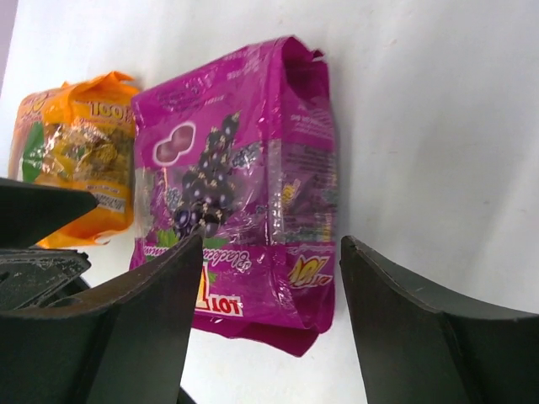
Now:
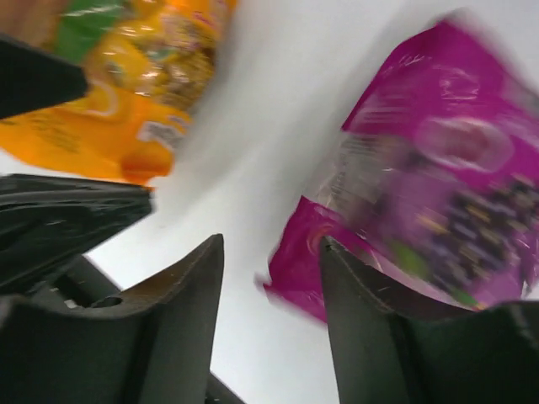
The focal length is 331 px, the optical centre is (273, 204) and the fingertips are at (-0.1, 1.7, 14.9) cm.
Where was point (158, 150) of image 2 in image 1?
[105, 213]
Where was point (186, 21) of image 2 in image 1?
[80, 127]
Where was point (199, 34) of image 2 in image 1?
[91, 130]
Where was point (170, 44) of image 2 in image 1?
[79, 144]
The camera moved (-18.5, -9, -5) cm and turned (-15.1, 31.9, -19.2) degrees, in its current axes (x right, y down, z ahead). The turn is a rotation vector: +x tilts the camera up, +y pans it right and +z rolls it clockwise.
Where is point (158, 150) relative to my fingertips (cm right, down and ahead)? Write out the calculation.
In image 1: (105, 213)
Lens distortion: small
With the camera's turn undone = (105, 213) rotated by (15.1, -31.9, 19.2) degrees = (-269, -58)
Parallax in x = -269 - 158 = -427 px
Pixels from centre = -269 - 273 = -542 px
Depth = (focal length · move right - pixels from centre · move ahead) / parallax = (331 · (-18.5) - (-542) · (-5)) / (-427) = (-6123.5 - 2710) / (-427) = -8833.5 / (-427) = 20.7 cm
Right of the camera = (x - centre x) · depth / focal length = (158 - 273) · 20.7 / 331 = -7.2 cm
Down from the camera = (y - centre y) · depth / focal length = (150 - 204) · 20.7 / 331 = -3.4 cm
Offset = (right, down, depth) - fingertips = (-7.2, -3.4, 20.7) - (-0.1, 1.7, 14.9) = (-7.1, -5.1, 5.8) cm
Would closing now pinch that exact spot? no
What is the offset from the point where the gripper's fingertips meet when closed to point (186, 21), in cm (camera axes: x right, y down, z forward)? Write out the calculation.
In image 1: (80, 127)
Lens distortion: small
With the camera's turn undone = (80, 127) rotated by (15.1, -31.9, 19.2) degrees = (-338, -289)
Parallax in x = -338 - 186 = -524 px
Pixels from centre = -338 - 273 = -611 px
Depth = (focal length · move right - pixels from centre · move ahead) / parallax = (331 · (-18.5) - (-611) · (-5)) / (-524) = (-6123.5 - 3055) / (-524) = -9178.5 / (-524) = 17.5 cm
Right of the camera ≈ -4.7 cm
Down from the camera ≈ -9.8 cm
Offset = (right, down, depth) - fingertips = (-4.7, -9.8, 17.5) - (-0.1, 1.7, 14.9) = (-4.6, -11.5, 2.6) cm
Would closing now pinch that exact spot? no
